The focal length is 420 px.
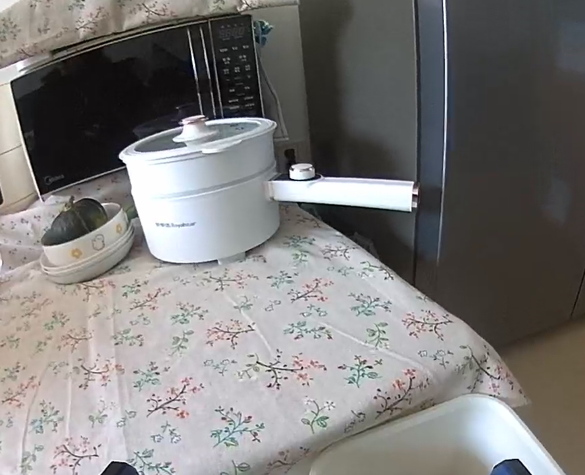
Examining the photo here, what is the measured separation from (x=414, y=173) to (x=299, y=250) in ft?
0.710

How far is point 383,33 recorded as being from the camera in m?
0.615

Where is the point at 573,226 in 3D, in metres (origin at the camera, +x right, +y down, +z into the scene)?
(0.528, -0.053, 0.669)

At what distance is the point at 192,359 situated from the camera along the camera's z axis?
0.419 meters

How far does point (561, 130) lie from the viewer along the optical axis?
0.572 m

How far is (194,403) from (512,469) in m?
0.331

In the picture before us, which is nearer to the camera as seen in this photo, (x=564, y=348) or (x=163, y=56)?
(x=163, y=56)

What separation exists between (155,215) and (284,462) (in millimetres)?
390

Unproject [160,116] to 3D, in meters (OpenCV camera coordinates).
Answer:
(-0.240, -0.234, 0.725)

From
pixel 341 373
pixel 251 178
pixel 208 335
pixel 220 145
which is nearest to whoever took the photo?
pixel 341 373

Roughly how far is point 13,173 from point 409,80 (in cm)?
78.1

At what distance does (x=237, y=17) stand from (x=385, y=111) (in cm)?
31.4

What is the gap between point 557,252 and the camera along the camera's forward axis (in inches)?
26.90

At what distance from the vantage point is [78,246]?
58.3 cm

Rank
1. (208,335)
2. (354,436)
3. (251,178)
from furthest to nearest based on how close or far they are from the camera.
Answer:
(251,178)
(208,335)
(354,436)

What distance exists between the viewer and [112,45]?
2.095 feet

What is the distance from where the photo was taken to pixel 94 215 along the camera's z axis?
62.1 centimetres

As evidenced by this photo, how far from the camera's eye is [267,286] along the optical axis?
534 millimetres

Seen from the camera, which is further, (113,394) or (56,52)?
(56,52)

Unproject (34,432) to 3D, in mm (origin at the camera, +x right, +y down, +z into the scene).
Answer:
(-278, 183, 341)

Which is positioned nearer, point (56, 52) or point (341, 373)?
point (341, 373)

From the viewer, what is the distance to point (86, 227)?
607 millimetres

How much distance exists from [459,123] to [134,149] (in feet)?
1.527
